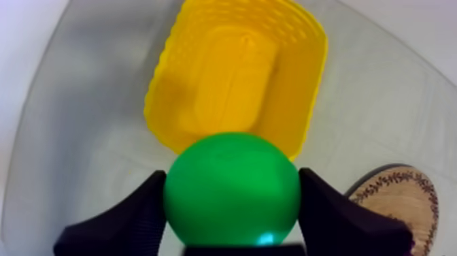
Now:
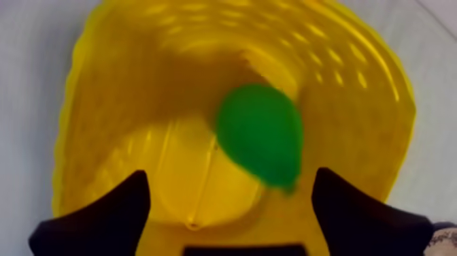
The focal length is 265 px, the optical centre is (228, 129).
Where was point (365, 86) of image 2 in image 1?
[305, 36]
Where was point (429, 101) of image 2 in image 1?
[367, 69]
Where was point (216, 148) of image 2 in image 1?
[231, 84]
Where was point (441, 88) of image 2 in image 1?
[375, 62]
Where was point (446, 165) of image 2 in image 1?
[393, 116]
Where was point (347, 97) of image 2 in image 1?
[298, 46]
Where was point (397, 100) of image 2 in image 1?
[317, 36]
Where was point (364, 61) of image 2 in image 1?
[301, 23]
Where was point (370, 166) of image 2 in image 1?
[311, 69]
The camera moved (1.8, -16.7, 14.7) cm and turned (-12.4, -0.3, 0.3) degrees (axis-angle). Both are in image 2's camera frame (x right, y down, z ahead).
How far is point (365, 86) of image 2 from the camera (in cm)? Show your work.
Match in image 1: (305, 36)
Lens distortion: too large to triangulate
Depth ≈ 14.9 cm
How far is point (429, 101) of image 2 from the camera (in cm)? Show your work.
Match in image 1: (367, 69)
Lens distortion: too large to triangulate
Depth ≈ 24.3 cm
